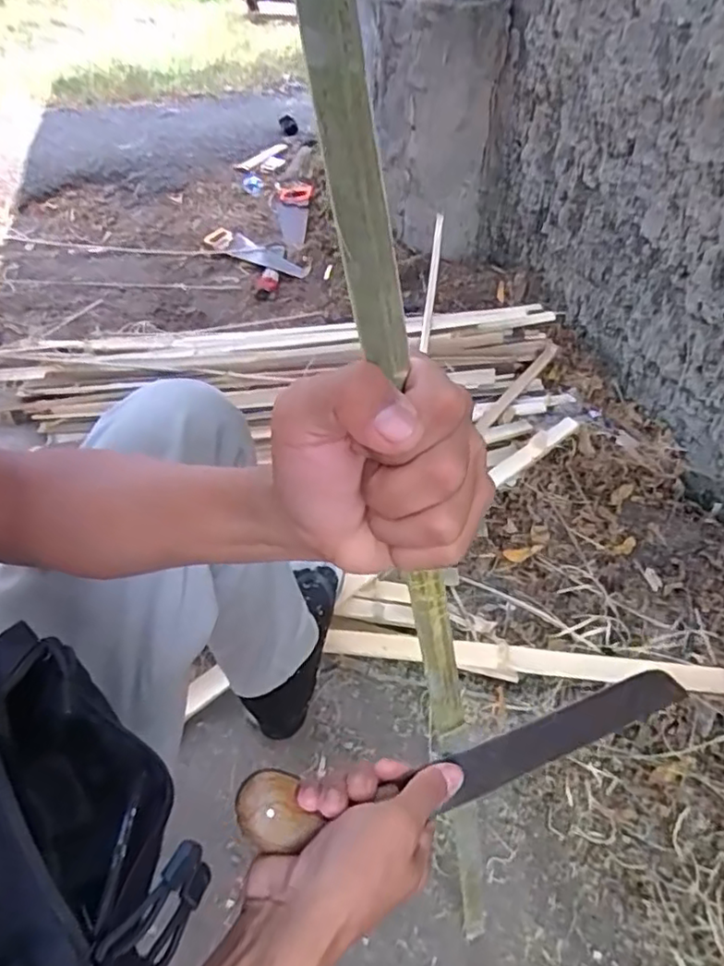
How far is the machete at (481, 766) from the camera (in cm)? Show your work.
Edge pixels: (235, 814), (680, 700)
True size: about 29.0 cm
Size in the image = sqrt((680 - 235)^2 + (814 - 700)^2) = 459 px
Focal length: about 630 px
Distance = focal length * true size / size in the image = 630 * 29.0 / 459 = 39.8 cm
